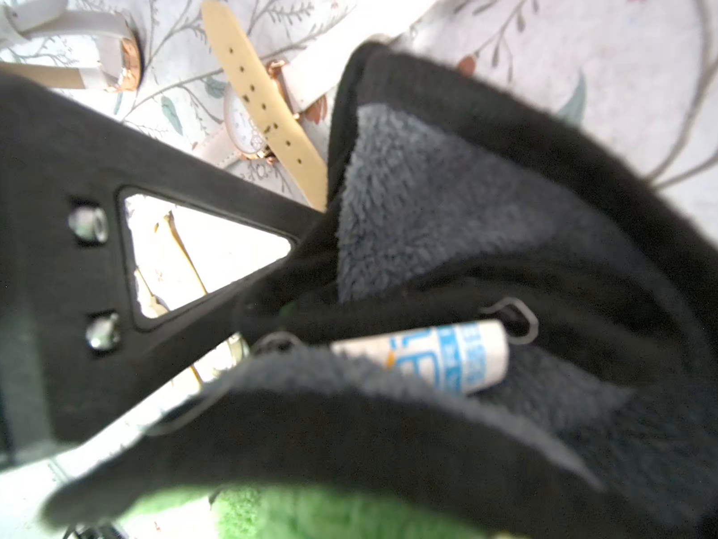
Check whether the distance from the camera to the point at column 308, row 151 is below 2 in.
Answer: no
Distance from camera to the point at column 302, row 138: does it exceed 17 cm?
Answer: no
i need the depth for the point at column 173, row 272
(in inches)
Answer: about 7.6 in
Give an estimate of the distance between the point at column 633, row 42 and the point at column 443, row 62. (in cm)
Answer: about 4.2 cm
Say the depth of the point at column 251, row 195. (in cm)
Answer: about 9.0 cm
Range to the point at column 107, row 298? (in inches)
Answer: about 2.7 in
